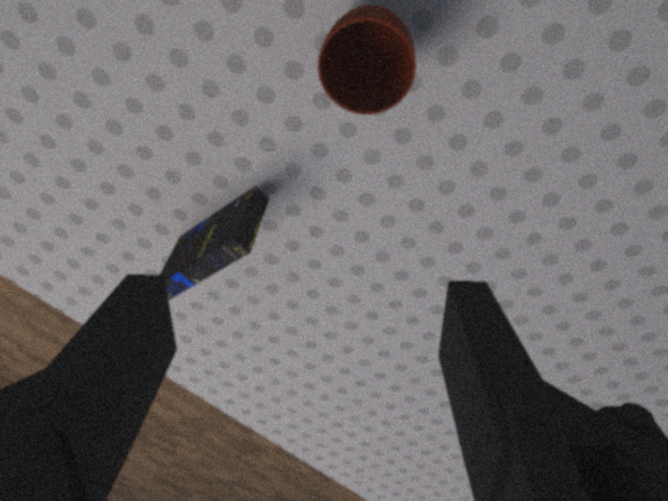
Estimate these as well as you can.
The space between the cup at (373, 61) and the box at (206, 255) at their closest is 100 mm.
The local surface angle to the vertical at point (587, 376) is 90°.
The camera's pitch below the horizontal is 48°.
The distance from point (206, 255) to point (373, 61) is 148 mm.
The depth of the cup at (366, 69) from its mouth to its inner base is 41 mm.
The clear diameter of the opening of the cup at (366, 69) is 42 mm.
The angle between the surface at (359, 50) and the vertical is 89°.
